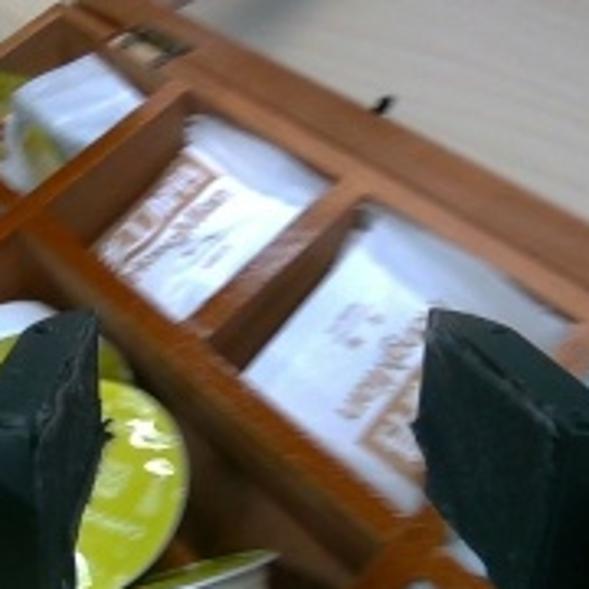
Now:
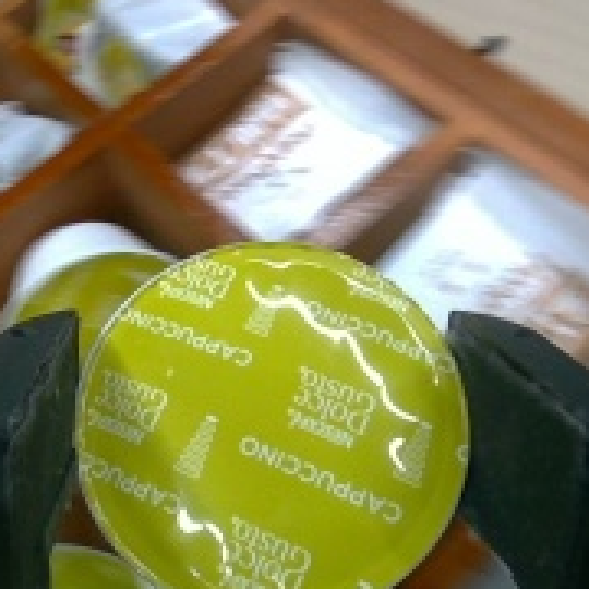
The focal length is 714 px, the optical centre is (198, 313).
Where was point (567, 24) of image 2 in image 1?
[475, 75]
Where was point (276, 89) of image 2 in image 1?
[189, 161]
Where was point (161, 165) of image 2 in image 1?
[79, 242]
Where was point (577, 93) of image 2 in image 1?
[488, 139]
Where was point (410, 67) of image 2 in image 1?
[307, 131]
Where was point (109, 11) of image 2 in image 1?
[27, 100]
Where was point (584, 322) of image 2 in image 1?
hidden
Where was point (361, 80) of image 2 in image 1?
[262, 147]
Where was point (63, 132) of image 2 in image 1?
out of view
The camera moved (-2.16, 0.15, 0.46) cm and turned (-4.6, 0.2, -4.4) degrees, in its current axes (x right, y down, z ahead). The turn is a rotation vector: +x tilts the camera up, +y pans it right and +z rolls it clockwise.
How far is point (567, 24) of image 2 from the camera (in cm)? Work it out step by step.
Same point in image 1: (475, 75)
Lens distortion: small
With the camera's turn undone = (475, 75) rotated by (4.6, -0.2, 4.4) degrees = (500, 33)
Shift in x = 500 − 567 = -67 px
Pixels from centre = 500 − 198 = 302 px
Depth = (focal length × move right − pixels from centre × move ahead) ÷ shift = (714 × (-2.16) − 302 × 0.46) ÷ (-67) = (-1542.24 − 138.92) ÷ (-67) = -1681.16 ÷ (-67) = 25.1 cm
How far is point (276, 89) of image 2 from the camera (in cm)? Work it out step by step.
Same point in image 1: (189, 161)
Lens distortion: small
With the camera's turn undone = (189, 161) rotated by (4.6, -0.2, 4.4) degrees = (200, 100)
Shift in x = 200 − 276 = -76 px
Pixels from centre = 200 − 198 = 2 px
Depth = (focal length × move right − pixels from centre × move ahead) ÷ shift = (714 × (-2.16) − 2 × 0.46) ÷ (-76) = (-1542.24 − 0.92) ÷ (-76) = -1543.16 ÷ (-76) = 20.3 cm
